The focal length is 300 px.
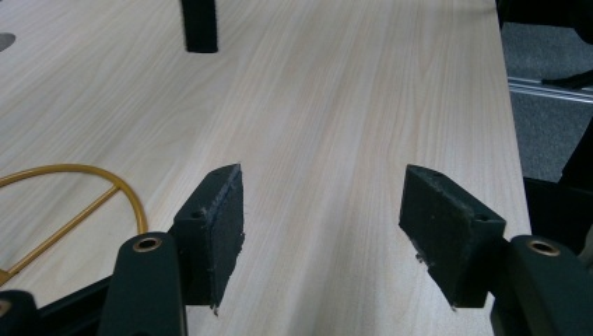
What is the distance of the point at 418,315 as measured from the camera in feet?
0.50

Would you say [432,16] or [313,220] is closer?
[313,220]

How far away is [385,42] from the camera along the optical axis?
29.2cm

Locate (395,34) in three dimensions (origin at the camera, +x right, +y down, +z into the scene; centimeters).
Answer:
(9.8, -13.3, 30.0)

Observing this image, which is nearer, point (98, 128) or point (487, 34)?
point (98, 128)

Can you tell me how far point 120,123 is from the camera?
0.24 meters

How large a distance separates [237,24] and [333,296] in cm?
29.0

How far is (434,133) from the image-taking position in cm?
22.3

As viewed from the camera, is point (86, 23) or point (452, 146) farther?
point (86, 23)

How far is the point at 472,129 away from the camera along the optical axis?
223mm

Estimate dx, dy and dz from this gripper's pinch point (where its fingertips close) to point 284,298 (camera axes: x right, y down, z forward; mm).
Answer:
(-16, 62, 47)

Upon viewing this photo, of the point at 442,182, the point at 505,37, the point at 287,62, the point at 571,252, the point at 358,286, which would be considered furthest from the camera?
the point at 505,37

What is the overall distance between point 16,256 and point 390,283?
8.70 inches

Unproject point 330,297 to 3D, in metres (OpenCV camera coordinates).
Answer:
(0.018, 0.068, 0.160)

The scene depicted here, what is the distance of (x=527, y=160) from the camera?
0.97 meters

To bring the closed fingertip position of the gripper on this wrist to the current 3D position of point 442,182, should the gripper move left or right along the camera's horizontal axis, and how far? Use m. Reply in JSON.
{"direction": "right", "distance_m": 0.033}

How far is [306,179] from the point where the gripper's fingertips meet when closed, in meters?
0.09

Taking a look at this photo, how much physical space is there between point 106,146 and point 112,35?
0.17 meters

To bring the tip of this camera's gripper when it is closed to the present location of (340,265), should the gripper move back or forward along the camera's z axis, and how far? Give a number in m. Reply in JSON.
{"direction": "forward", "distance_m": 0.056}

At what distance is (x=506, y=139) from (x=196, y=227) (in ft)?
0.76

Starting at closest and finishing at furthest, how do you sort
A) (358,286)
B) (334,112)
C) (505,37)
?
(358,286)
(334,112)
(505,37)

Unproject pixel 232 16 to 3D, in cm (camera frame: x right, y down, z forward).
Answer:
(-7.1, -17.0, 33.8)

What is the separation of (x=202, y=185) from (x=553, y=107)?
4.677ft

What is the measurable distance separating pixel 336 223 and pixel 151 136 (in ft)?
0.51

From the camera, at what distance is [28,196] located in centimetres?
20.8

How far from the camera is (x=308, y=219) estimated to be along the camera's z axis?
187mm

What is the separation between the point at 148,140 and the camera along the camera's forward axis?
0.765ft
